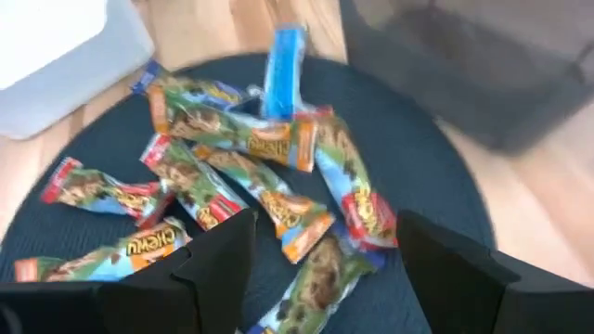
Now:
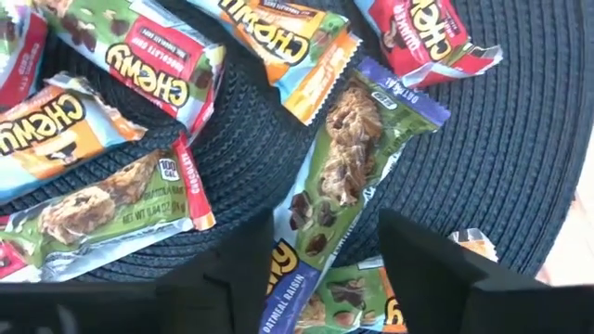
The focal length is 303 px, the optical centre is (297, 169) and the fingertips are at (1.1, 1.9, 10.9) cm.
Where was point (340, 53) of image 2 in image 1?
[320, 225]
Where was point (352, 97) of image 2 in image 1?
[326, 244]
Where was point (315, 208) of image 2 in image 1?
[293, 309]
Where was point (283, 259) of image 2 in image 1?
out of view
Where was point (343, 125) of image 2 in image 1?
[318, 261]
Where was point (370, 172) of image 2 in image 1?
[333, 293]
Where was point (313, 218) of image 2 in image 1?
[291, 316]
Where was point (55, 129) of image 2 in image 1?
[157, 246]
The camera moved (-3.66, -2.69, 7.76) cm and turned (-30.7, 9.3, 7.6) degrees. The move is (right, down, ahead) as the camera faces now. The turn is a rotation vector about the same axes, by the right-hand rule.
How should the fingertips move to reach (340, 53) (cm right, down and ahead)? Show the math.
Same point in image 1: (320, 225)
Lens distortion: small
With the camera's turn undone = (320, 225) rotated by (30.7, -9.3, -7.6) degrees = (266, 57)
Disparity in x = 266 - 340 = -74 px
Pixels from centre = 266 - 297 = -31 px
Depth = (focal length * move right - pixels from centre * move ahead) / disparity = (303 * (-3.66) - (-31) * 7.76) / (-74) = (-1108.98 - (-240.56)) / (-74) = -868.42 / (-74) = 11.7 cm
Right of the camera = (x - centre x) * depth / focal length = (340 - 297) * 11.7 / 303 = 1.7 cm
Down from the camera = (y - centre y) * depth / focal length = (53 - 169) * 11.7 / 303 = -4.5 cm
Offset = (right, down, depth) - fingertips = (1.7, -4.5, 11.7) - (1.1, 1.9, 10.9) = (0.6, -6.4, 0.8) cm
Between the fingers? no
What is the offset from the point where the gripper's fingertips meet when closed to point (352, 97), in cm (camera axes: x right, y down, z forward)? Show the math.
Same point in image 1: (326, 244)
Lens distortion: small
With the camera's turn undone = (326, 244) rotated by (30.7, -9.3, -7.6) degrees = (274, 76)
Disparity in x = 274 - 352 = -78 px
Pixels from centre = 274 - 297 = -23 px
Depth = (focal length * move right - pixels from centre * move ahead) / disparity = (303 * (-3.66) - (-23) * 7.76) / (-78) = (-1108.98 - (-178.48)) / (-78) = -930.5 / (-78) = 11.9 cm
Right of the camera = (x - centre x) * depth / focal length = (352 - 297) * 11.9 / 303 = 2.2 cm
Down from the camera = (y - centre y) * depth / focal length = (97 - 169) * 11.9 / 303 = -2.8 cm
Offset = (right, down, depth) - fingertips = (2.2, -2.8, 11.9) - (1.1, 1.9, 10.9) = (1.1, -4.7, 1.0) cm
Between the fingers? no
